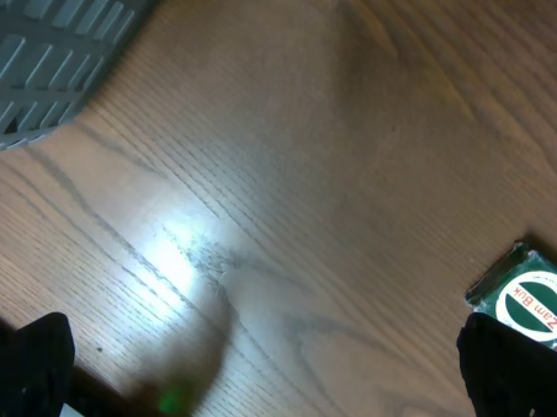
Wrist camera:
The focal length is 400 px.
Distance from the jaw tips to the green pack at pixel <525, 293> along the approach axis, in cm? About 15.9 centimetres
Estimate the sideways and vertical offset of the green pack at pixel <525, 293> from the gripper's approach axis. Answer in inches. Right: 7.6 inches; down: 4.7 inches
